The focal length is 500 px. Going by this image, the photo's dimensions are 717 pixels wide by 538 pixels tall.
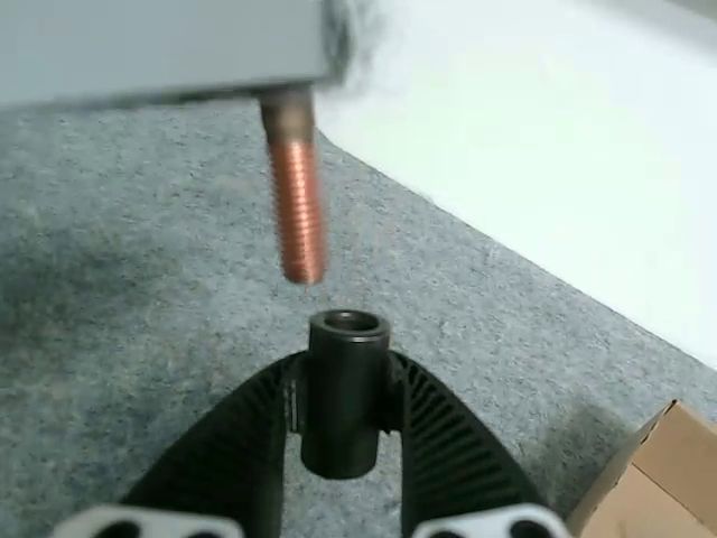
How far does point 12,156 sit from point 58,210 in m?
0.063

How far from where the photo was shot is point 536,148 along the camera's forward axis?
1.387 ft

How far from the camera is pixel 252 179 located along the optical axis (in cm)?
40.1

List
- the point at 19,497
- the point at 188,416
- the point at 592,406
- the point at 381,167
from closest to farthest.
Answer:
the point at 19,497
the point at 188,416
the point at 592,406
the point at 381,167

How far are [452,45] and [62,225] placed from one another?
323 millimetres

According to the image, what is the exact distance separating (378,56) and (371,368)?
16.07 inches

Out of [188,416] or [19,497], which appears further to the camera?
[188,416]

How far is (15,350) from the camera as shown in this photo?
8.76 inches

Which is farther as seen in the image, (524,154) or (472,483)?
(524,154)

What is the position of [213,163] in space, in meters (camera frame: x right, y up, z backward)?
(-0.126, 0.084, -0.401)

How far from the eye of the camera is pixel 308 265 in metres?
0.104

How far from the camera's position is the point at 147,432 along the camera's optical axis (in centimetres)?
21.5

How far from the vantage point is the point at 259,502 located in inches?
3.11

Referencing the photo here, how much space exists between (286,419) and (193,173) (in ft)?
1.035

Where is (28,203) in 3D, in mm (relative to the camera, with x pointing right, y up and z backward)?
(-201, 39, -296)

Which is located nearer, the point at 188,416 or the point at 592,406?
the point at 188,416

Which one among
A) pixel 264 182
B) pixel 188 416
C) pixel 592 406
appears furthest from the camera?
pixel 264 182

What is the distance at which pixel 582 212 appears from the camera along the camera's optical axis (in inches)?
16.68

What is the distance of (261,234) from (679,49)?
12.58 inches

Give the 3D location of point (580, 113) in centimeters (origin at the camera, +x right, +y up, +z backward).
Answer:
(16.3, 12.2, -39.7)

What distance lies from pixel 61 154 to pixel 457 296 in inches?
11.53

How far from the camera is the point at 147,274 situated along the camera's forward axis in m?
0.285

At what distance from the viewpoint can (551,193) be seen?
1.411 feet
